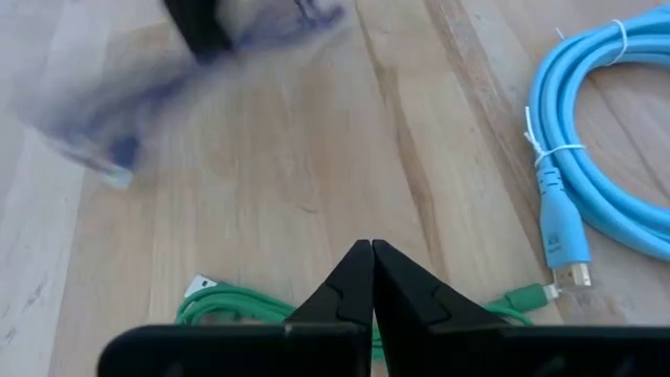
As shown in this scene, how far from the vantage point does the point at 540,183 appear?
16.2 centimetres

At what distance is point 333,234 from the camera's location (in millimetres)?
173

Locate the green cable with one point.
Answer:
(236, 310)

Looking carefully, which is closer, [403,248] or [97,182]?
[403,248]

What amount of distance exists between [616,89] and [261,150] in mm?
208

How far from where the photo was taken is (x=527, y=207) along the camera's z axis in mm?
168

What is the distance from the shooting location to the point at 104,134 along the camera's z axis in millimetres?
219

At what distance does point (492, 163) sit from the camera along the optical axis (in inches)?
7.12

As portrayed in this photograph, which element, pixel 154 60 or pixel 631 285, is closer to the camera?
pixel 631 285

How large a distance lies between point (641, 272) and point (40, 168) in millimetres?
333

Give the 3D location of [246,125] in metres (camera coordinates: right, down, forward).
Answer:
(-0.057, -0.042, 0.210)

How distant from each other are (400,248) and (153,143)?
16.4 cm

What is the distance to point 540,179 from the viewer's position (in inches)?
6.36

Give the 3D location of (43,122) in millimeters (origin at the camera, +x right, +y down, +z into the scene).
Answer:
(-202, -48, 230)

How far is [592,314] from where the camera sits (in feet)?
0.474

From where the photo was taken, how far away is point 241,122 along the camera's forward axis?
0.212 m

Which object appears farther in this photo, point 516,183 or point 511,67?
point 511,67

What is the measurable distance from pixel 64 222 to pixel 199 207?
8.1cm
